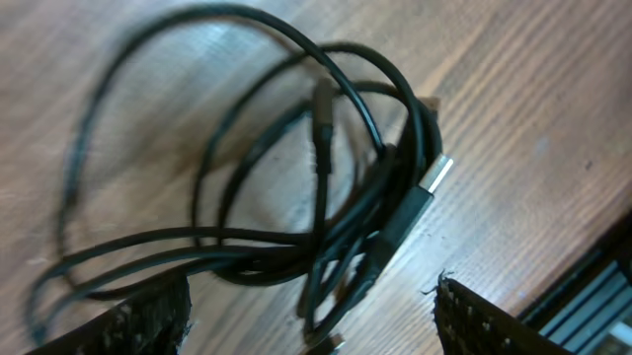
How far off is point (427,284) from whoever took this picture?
230 millimeters
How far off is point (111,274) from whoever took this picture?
165 millimeters
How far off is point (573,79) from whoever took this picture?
211 millimeters
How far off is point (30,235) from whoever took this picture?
161 millimeters
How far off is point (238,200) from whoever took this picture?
181 millimeters
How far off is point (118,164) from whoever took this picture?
162 millimeters
